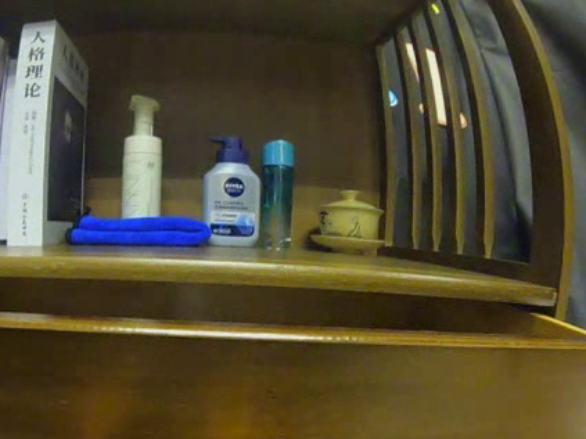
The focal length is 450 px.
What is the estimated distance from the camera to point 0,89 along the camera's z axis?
15.67 inches

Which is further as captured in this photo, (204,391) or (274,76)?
(274,76)

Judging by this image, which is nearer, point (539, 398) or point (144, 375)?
point (144, 375)

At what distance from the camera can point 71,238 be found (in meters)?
0.410

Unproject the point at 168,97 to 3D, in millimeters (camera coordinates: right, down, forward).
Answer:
(-161, -206, 616)

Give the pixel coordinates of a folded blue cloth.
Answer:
[139,229]

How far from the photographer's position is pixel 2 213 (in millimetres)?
415

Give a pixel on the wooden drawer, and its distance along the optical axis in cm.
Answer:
[172, 418], 12.5 cm

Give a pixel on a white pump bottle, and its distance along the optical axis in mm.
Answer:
[143,158], 497 mm

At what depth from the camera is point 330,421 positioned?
0.136m

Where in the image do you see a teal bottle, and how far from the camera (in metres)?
(279,190), 0.530 metres

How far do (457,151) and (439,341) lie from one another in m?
0.359

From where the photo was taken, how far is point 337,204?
55.3 cm

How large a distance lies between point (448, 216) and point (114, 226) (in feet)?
1.145

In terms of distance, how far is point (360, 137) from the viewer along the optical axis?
2.177ft

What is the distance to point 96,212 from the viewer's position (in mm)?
577

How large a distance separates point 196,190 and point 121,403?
1.662 feet

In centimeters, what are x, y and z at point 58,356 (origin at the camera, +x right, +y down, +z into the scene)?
(-7.1, 4.6, 11.8)

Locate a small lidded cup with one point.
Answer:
[349, 220]

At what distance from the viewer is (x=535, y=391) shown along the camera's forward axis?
6.15 inches

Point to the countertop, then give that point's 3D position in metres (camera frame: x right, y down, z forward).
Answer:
(32, 265), at (-0.155, 0.026, 0.240)

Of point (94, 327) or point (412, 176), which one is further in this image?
point (412, 176)

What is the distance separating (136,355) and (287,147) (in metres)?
0.433
